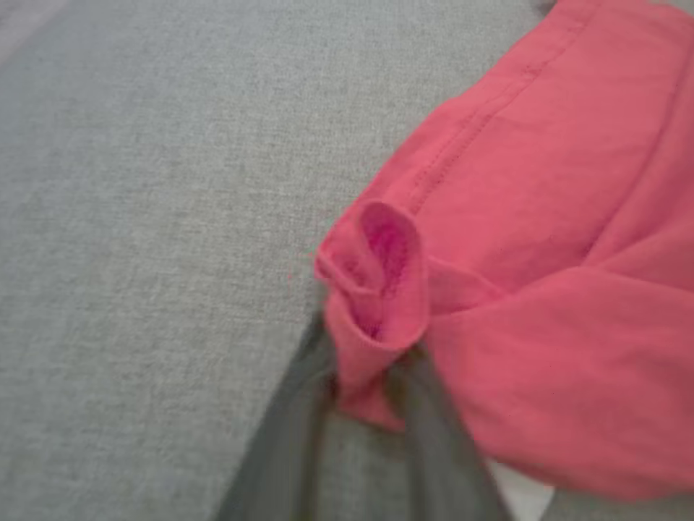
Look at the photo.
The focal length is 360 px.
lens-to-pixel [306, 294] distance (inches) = 4.0
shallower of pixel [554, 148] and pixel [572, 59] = pixel [554, 148]
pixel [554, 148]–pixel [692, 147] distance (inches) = 1.7
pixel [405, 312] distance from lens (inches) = 3.3
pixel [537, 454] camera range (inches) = 3.1
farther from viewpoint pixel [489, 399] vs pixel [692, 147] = pixel [692, 147]
